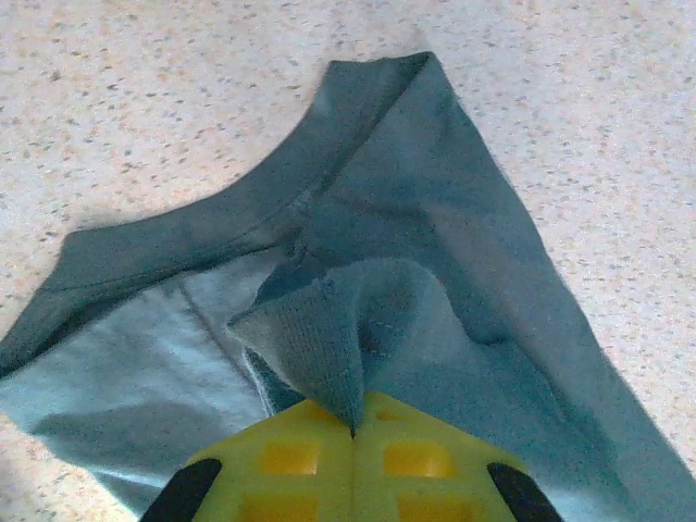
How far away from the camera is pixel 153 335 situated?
191 mm

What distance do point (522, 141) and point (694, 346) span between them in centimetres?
18.5

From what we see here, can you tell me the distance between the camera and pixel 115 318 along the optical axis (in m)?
0.182

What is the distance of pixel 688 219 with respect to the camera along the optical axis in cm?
27.8

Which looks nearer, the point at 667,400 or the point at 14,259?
the point at 14,259

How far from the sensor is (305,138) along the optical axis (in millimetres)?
216

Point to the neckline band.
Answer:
[208, 233]

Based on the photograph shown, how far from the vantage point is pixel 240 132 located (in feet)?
0.686

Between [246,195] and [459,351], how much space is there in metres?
0.136

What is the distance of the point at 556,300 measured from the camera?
0.253 metres

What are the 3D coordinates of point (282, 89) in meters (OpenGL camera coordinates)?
(-0.033, 0.086, -0.213)

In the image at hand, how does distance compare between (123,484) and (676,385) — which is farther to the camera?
(676,385)

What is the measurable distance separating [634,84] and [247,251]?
26.2 cm

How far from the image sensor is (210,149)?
0.206 m

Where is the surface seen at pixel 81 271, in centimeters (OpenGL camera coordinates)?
(-12.1, -0.5, -19.0)

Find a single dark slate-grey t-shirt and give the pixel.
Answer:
(435,273)

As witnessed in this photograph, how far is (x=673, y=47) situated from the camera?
0.273 meters

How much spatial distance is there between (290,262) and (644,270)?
227mm
